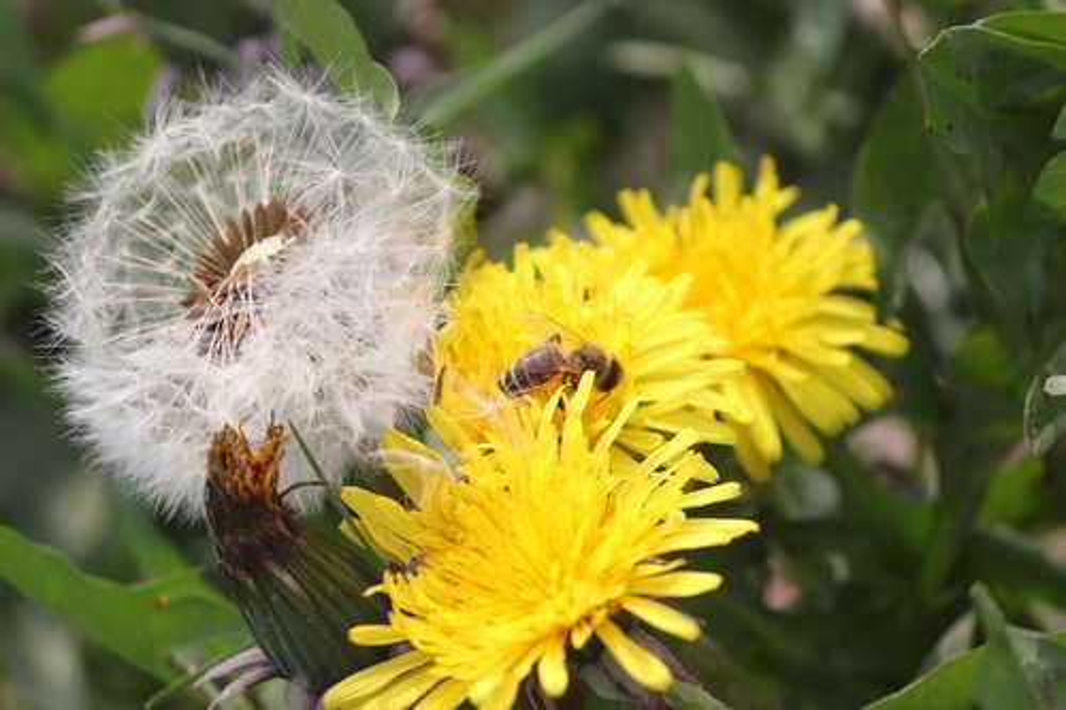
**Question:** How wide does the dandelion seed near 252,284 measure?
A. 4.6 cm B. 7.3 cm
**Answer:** A. 4.6 cm

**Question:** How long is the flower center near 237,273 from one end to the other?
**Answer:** 1.7 cm

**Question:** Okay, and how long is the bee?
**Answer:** 1.2 cm

